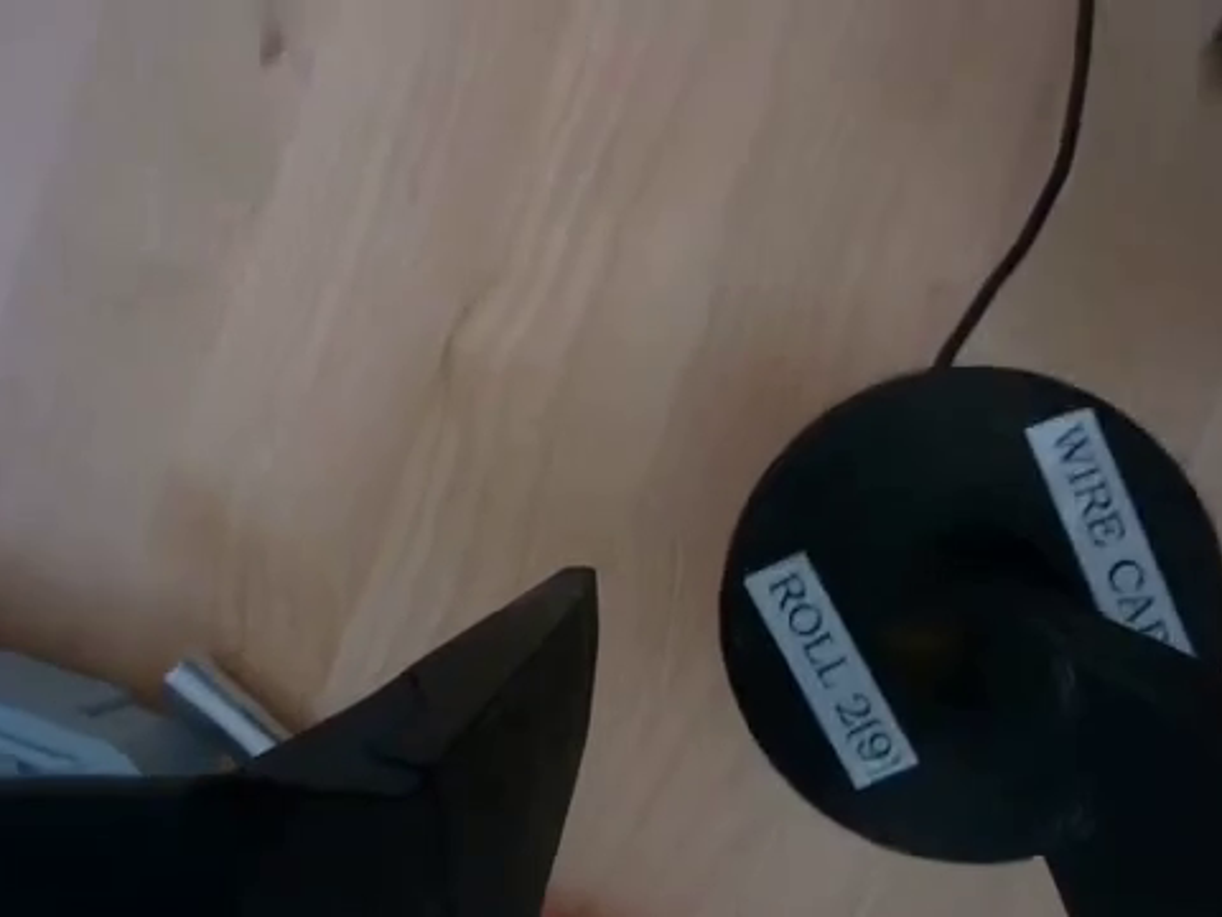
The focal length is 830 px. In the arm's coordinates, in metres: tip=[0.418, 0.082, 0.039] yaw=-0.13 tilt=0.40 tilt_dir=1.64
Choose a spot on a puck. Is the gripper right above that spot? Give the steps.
Puck: pixel (976, 612)
Spot straight below the gripper: (789, 601)
Error right in the picture ≈ 0.023 m
Error up in the picture ≈ 0.000 m
Picture right, in the arm's axes = (cos(yaw), sin(yaw)) = (cos(-0.13), sin(-0.13)) = (0.992, -0.130)
Picture up, in the arm's axes = (-sin(yaw), cos(yaw)) = (0.130, 0.992)
Move = error right × picture right + error up × picture up = 0.023 × (0.992, -0.130) + 0.000 × (0.130, 0.992) = (0.023, -0.003) m
New position = tip + move = (0.418, 0.082) + (0.023, -0.003) = (0.441, 0.079) m
Length of the move = √(0.023² + (-0.003)²) = 0.023 m
Lined up (within 0.02 m)? 0.023 ≥ 0.02, so no
